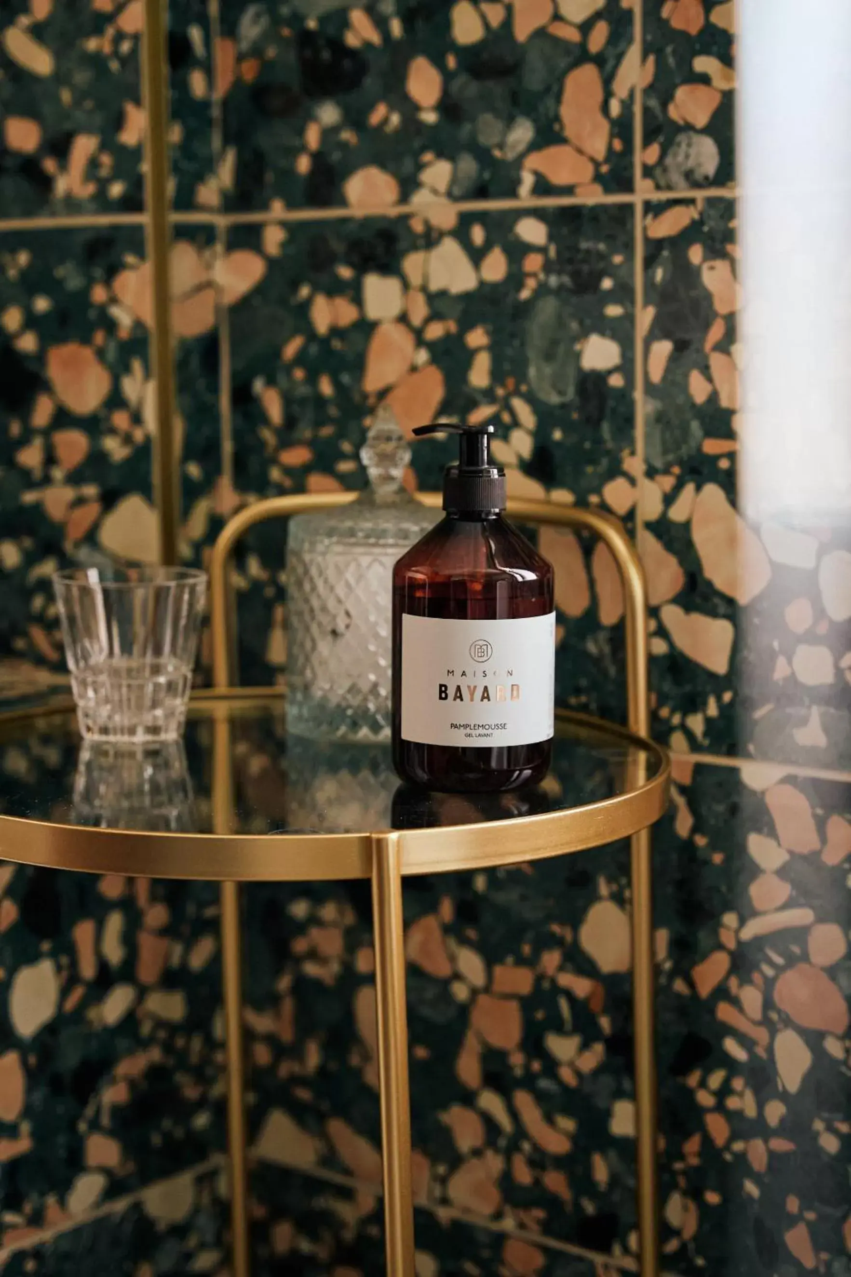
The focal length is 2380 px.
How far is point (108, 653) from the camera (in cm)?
138.9
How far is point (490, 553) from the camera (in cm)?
124.9
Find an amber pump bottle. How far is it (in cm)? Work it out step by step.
Position in the image: (472, 640)
Opposite edges: (472, 428), (472, 791)
Span in the image = 791 - 428 = 363 px
Actual span ≈ 19.0 cm
Distance = focal length * actual span / span in the image = 2380 * 19.0 / 363 = 124.6 cm
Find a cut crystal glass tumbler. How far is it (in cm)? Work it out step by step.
Position in the image: (130, 647)
Opposite edges: (130, 568), (131, 740)
Span in the image = sqrt((131 - 130)^2 + (740 - 568)^2) = 172 px
Actual span ≈ 10.0 cm
Distance = focal length * actual span / span in the image = 2380 * 10.0 / 172 = 138.4 cm
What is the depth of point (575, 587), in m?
1.464
